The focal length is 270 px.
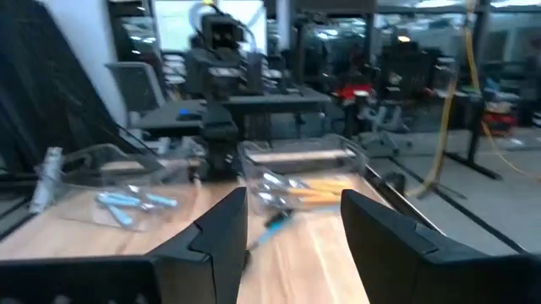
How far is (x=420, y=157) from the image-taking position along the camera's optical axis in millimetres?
3271

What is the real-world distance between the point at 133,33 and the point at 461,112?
4262 mm

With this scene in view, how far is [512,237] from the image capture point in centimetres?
181.1

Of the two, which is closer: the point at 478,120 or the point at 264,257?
the point at 264,257

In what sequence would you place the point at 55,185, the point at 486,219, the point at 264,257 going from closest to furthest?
the point at 264,257 < the point at 55,185 < the point at 486,219

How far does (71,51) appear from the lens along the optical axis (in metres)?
2.836

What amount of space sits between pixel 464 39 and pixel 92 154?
13.280 ft

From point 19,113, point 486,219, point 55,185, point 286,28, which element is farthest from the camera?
point 19,113

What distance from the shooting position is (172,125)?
106.0cm

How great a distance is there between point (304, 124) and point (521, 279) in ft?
11.835

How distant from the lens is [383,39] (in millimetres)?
3444

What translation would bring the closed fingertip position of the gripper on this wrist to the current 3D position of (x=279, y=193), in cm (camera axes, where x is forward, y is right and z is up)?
(48.7, -0.3, -7.4)

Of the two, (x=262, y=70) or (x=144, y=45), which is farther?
(x=144, y=45)

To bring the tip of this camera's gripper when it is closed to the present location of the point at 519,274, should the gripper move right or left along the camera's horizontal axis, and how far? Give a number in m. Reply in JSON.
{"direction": "right", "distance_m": 0.024}

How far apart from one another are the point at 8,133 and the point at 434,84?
141.61 inches

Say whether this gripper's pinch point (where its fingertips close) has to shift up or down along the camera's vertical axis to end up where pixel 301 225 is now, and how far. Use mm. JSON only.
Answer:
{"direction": "down", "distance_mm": 120}

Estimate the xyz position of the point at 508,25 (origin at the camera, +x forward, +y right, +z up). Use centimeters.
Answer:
(364.8, 313.2, 169.2)

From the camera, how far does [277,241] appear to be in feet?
1.522

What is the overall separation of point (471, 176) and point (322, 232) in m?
2.946

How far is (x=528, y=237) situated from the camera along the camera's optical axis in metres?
1.809

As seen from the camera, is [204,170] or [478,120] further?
[478,120]

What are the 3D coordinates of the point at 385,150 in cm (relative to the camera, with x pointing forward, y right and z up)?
(347.6, 138.8, 0.5)

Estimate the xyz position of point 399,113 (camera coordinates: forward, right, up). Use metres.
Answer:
(3.451, 1.562, 0.476)

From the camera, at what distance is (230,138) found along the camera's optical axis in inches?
26.76

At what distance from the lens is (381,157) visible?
3.301 metres

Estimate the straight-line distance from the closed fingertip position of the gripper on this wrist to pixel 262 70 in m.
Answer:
0.368

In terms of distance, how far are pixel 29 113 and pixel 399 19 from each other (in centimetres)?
403.6
